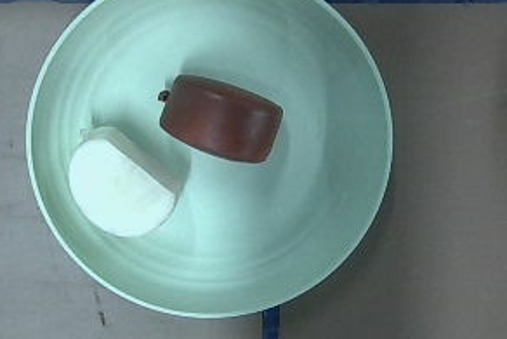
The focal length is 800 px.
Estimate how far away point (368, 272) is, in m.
0.48
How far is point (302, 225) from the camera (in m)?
0.47
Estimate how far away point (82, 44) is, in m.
0.44
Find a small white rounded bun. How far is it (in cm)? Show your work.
Position in the image: (122, 188)
Edges: (74, 150), (161, 223)
Size in pixels = √((161 − 74)² + (223 − 150)²) = 114 px
Physical size ≈ 6.1 cm
Distance = focal length × physical size ÷ size in pixels = 800 × 6.1 ÷ 114 = 42.8 cm
